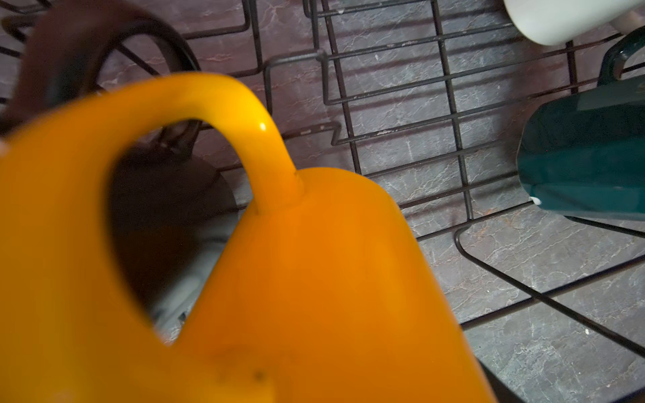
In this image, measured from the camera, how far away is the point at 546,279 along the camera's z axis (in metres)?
0.214

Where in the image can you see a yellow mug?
(314, 279)

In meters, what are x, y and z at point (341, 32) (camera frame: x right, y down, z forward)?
(0.016, -0.115, 0.167)

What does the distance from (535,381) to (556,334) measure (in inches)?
1.86

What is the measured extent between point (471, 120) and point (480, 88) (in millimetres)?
25

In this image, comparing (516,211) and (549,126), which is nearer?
(549,126)

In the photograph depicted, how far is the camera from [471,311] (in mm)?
205

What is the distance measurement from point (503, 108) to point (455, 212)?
0.090 m

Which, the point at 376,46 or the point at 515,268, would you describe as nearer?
the point at 376,46

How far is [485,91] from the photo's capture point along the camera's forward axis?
0.612ft

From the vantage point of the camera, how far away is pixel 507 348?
21.3 cm

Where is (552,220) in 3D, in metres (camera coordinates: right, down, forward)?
(0.216, 0.018, 0.210)

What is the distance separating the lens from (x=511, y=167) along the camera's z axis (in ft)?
0.647

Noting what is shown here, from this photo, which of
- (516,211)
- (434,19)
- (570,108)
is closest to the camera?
(570,108)

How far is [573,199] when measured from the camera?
0.481 ft

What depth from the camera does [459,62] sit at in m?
0.182

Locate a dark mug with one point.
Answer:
(164, 195)

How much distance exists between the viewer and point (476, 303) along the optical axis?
0.673ft

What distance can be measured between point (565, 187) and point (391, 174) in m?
0.108
